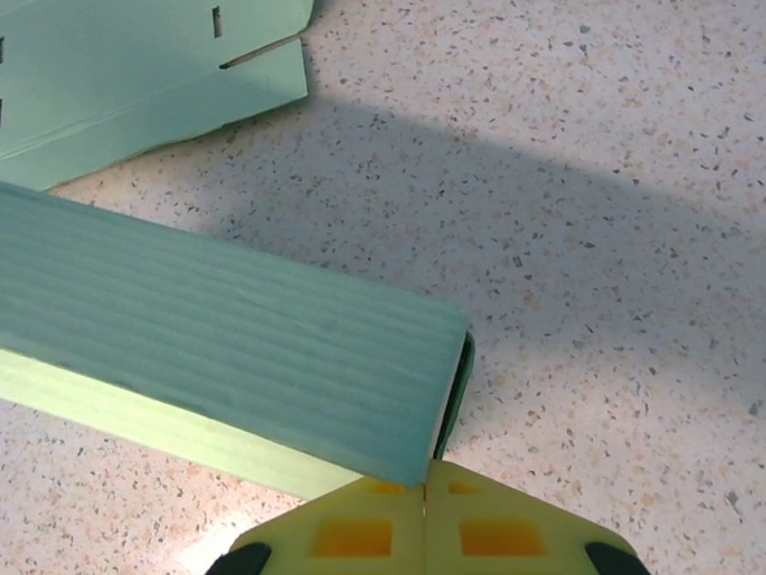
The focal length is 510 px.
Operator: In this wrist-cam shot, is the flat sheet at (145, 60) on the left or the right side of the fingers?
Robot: left
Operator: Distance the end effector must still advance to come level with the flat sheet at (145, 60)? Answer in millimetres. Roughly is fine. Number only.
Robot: 234
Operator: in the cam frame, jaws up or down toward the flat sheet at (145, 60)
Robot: up
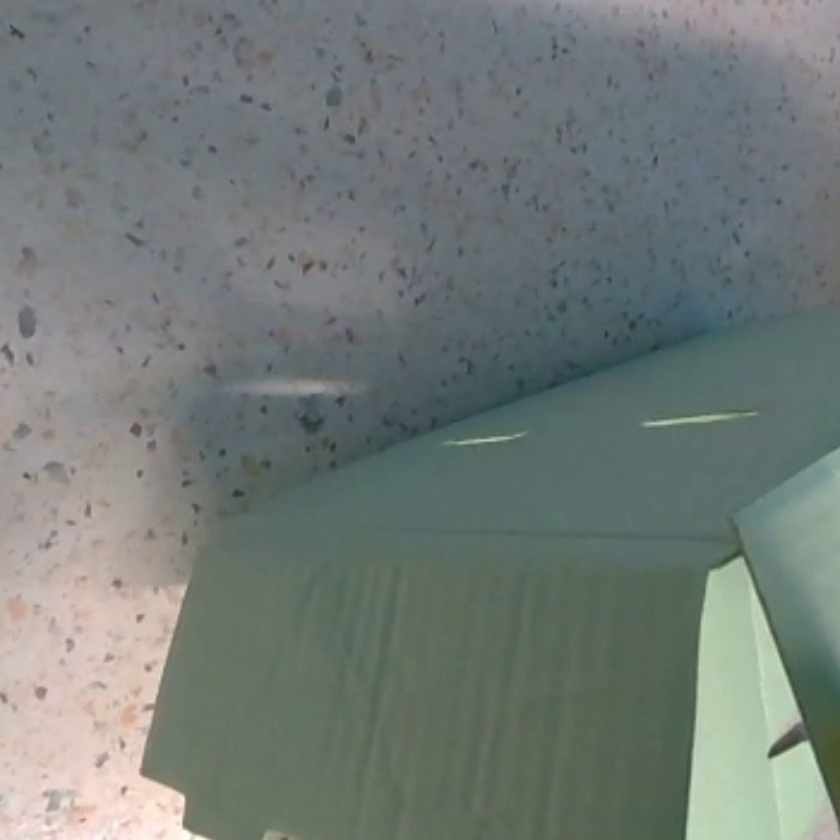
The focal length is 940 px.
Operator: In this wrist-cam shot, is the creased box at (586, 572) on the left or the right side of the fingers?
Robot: right
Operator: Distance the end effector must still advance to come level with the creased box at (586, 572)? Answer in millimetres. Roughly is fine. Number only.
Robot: 16
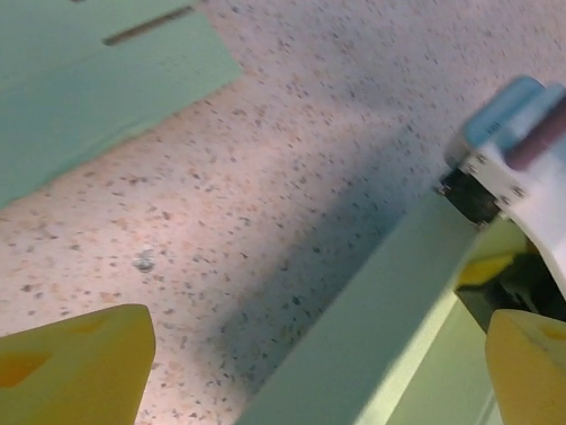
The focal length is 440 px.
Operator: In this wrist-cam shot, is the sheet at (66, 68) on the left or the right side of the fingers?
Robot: left
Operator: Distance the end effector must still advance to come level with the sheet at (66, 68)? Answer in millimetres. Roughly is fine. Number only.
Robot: 99
